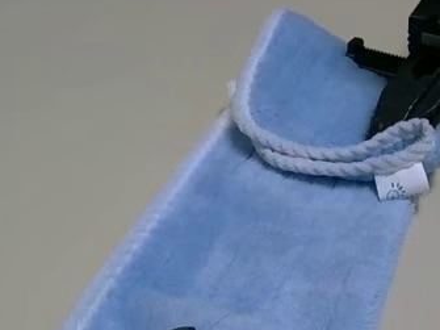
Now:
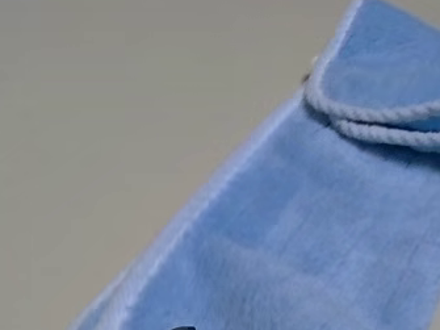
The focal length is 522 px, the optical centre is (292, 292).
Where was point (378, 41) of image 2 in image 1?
[290, 66]
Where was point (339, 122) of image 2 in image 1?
[263, 151]
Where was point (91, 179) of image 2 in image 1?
[8, 248]
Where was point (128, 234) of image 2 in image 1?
[51, 300]
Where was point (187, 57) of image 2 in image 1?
[100, 108]
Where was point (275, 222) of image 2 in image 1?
[203, 265]
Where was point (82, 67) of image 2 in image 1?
out of view
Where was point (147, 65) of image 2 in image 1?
[60, 121]
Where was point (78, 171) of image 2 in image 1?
out of view
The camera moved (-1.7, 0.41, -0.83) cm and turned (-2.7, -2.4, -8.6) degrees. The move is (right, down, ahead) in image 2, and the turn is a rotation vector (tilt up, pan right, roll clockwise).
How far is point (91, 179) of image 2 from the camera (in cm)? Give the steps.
Match in image 1: (8, 248)
Lens distortion: small
With the camera's turn undone = (8, 248) rotated by (2.7, 2.4, 8.6) degrees = (45, 185)
Shift in x = 45 - 91 = -46 px
Pixels from centre = 45 - 292 = -247 px
Depth = (focal length * move right - pixels from centre * move ahead) / shift = (522 * (-1.7) - (-247) * (-0.83)) / (-46) = (-887.4 - 205.01) / (-46) = -1092.41 / (-46) = 23.7 cm
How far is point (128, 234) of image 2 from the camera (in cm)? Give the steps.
Match in image 1: (51, 300)
Lens distortion: small
With the camera's turn undone = (51, 300) rotated by (2.7, 2.4, 8.6) degrees = (80, 242)
Shift in x = 80 - 128 = -48 px
Pixels from centre = 80 - 292 = -212 px
Depth = (focal length * move right - pixels from centre * move ahead) / shift = (522 * (-1.7) - (-212) * (-0.83)) / (-48) = (-887.4 - 175.96) / (-48) = -1063.36 / (-48) = 22.2 cm
